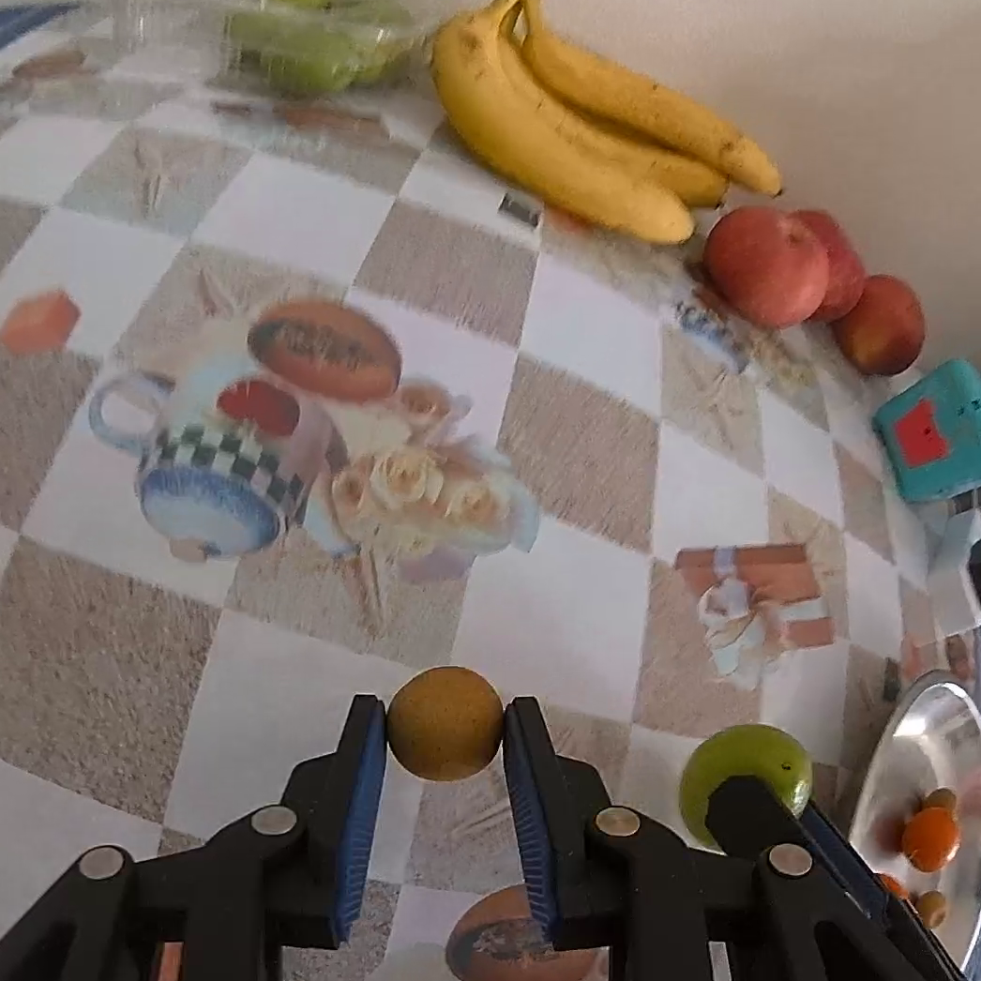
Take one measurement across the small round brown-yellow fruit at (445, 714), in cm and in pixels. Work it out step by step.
Real size ≈ 2.4 cm
Opposite edges: (445, 667), (445, 781)
Size in the image = 781 - 667 = 114 px
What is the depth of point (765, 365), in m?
0.269
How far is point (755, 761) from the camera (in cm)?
13.0
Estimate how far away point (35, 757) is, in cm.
11.9
